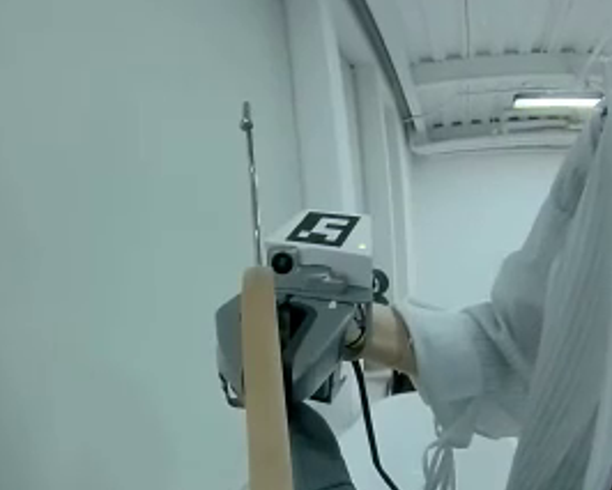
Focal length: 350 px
Taking depth into account, what's the distance between point [162, 486] and point [17, 415]? I need it in inches. Roughly is fine. Leave out the unit.
17
Can you tell how far point [155, 49] is from the camera? I need it in inches. Roughly is fine. Leave out the unit.
34
Is it point [125, 231] or point [116, 394] that's farther from the camera?
point [125, 231]
